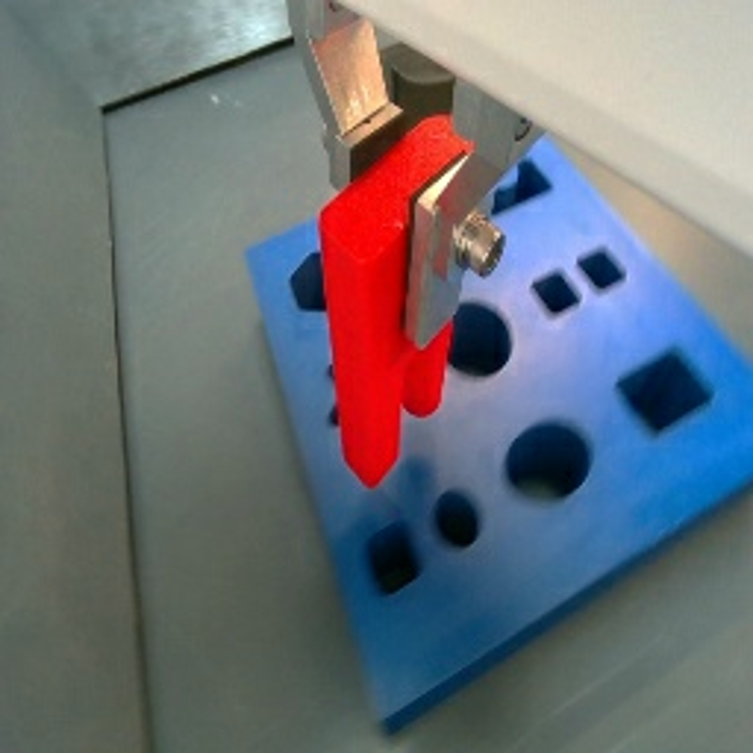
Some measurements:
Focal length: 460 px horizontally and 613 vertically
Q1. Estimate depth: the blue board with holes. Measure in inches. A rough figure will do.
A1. 9

